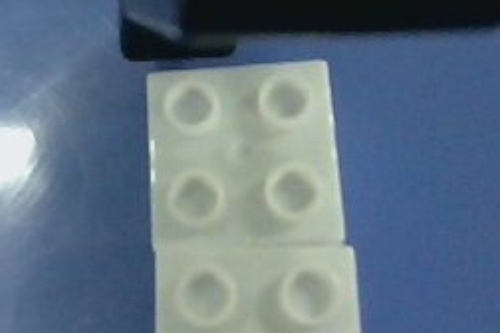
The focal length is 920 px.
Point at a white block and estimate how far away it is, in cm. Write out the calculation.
Position in the image: (243, 135)
Opposite edges: (151, 159), (333, 152)
Apparent span = √((333 − 151)² + (159 − 152)²) = 182 px
Real span ≈ 3.0 cm
Depth = focal length × real span / apparent span = 920 × 3.0 / 182 = 15.2 cm
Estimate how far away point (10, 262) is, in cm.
17.3
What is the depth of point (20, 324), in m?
0.169
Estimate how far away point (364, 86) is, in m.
0.179
